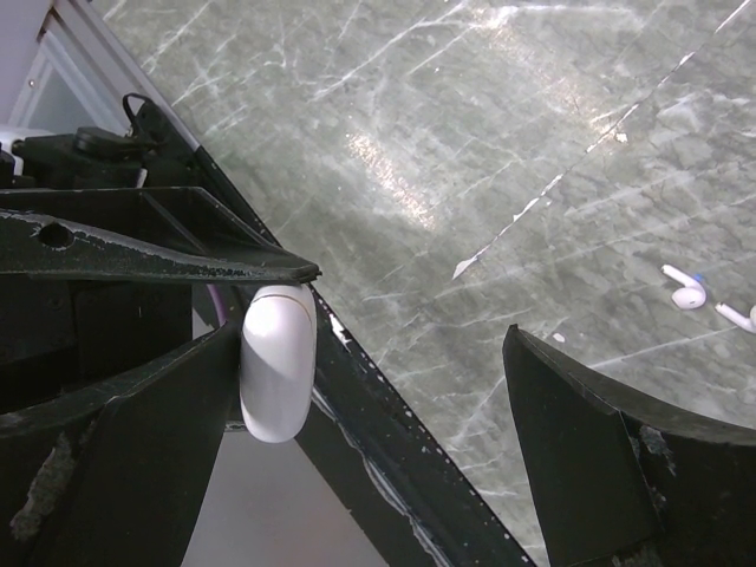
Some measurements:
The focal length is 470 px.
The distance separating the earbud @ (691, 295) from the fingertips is 0.24 m.
